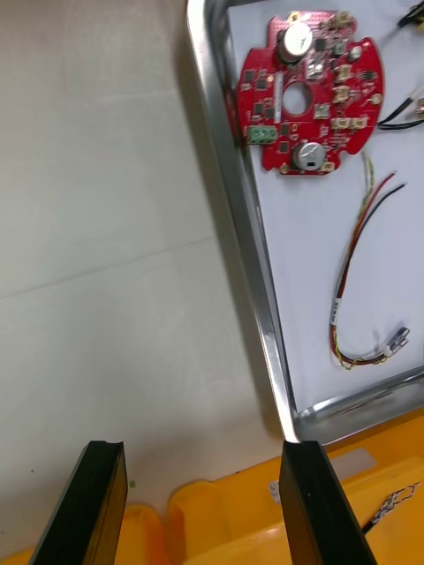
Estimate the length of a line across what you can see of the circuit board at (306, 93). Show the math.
Real size ≈ 9.3 cm
Edge pixels: (237, 93), (383, 93)
Apparent size = 383 - 237 = 146 px
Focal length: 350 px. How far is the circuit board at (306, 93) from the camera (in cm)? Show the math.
Depth = focal length * real size / apparent size = 350 * 9.3 / 146 = 22.3 cm
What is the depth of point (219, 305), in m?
0.256
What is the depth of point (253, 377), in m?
0.284
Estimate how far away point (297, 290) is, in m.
0.267
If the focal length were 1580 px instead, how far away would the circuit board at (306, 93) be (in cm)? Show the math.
Depth = focal length * real size / apparent size = 1580 * 9.3 / 146 = 100.6 cm
